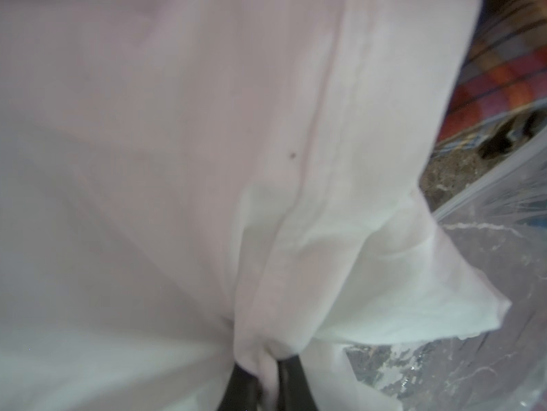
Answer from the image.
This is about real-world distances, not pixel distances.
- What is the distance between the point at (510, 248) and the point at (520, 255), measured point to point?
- 4.0 centimeters.
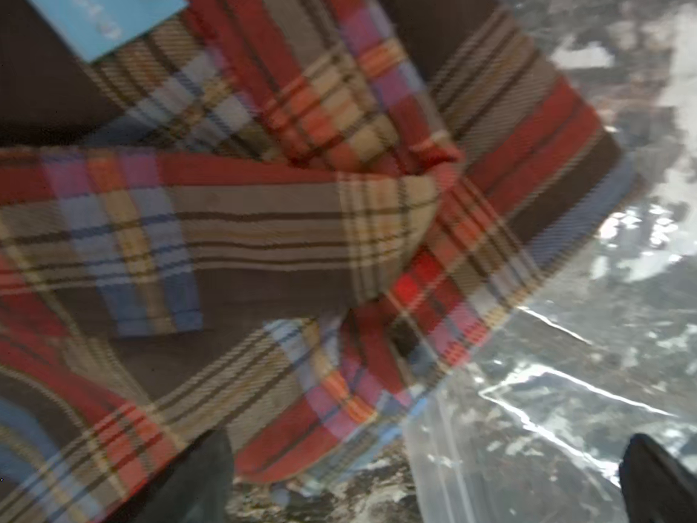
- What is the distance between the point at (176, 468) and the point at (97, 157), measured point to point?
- 6.9 centimeters.
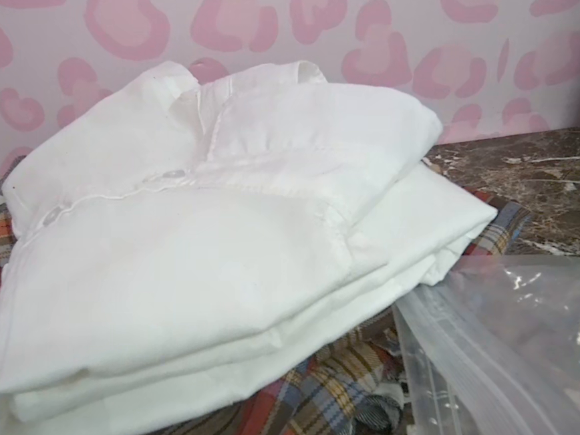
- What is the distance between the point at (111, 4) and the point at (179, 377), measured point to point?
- 34.9 centimeters.
